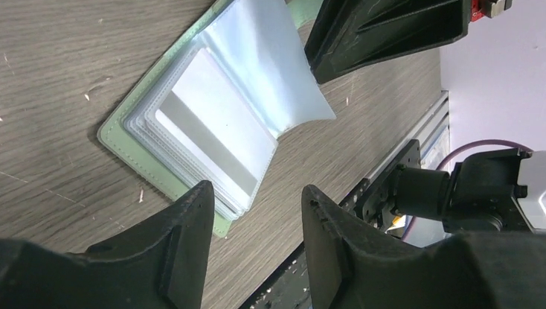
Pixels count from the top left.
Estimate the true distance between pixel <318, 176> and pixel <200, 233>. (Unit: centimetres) Looks like 20.2 centimetres.
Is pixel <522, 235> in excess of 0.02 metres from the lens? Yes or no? yes
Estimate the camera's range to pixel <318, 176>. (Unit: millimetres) The depth is 304 millimetres.
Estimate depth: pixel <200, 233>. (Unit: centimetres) Around 11.4 centimetres.
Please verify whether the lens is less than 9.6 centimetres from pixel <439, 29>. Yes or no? no
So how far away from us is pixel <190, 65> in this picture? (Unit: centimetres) Pixel <190, 65> sits about 17.5 centimetres away.
